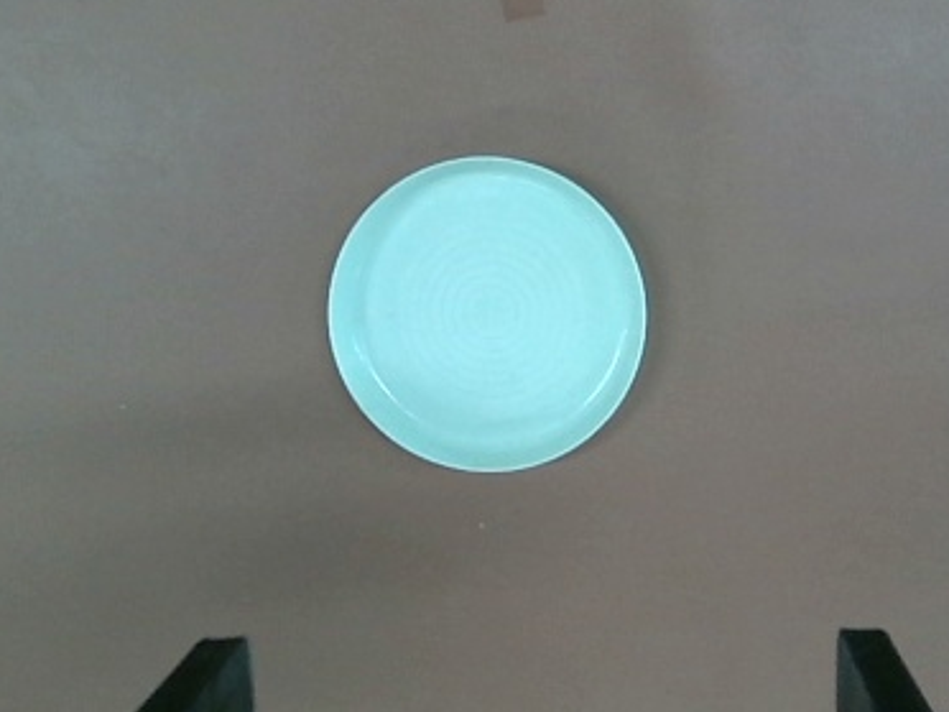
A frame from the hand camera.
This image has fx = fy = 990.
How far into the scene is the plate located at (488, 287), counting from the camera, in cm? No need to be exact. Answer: 58 centimeters.
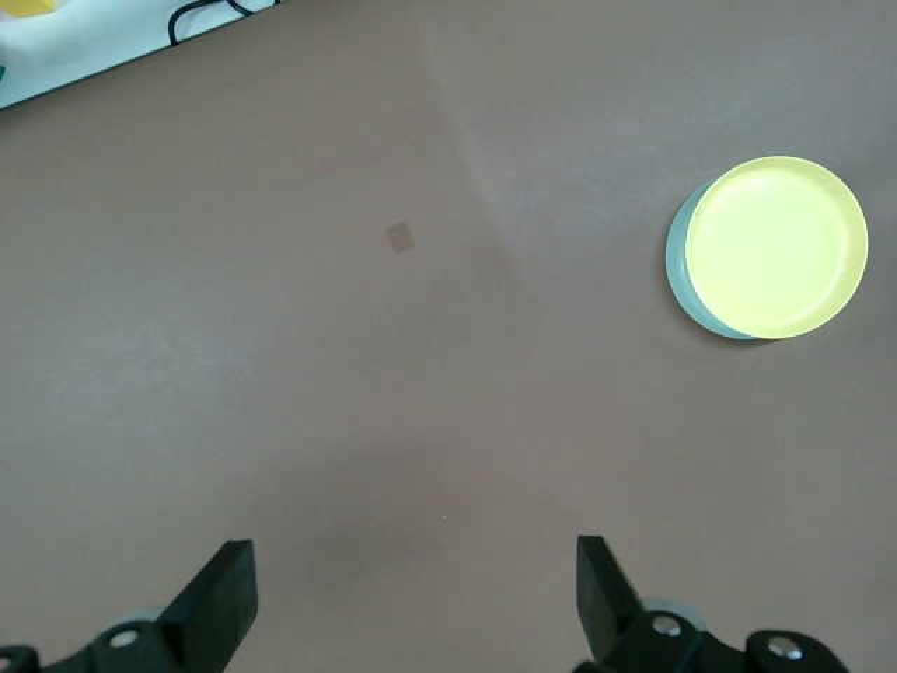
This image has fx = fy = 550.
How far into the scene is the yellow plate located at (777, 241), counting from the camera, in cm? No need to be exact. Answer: 56 centimeters.
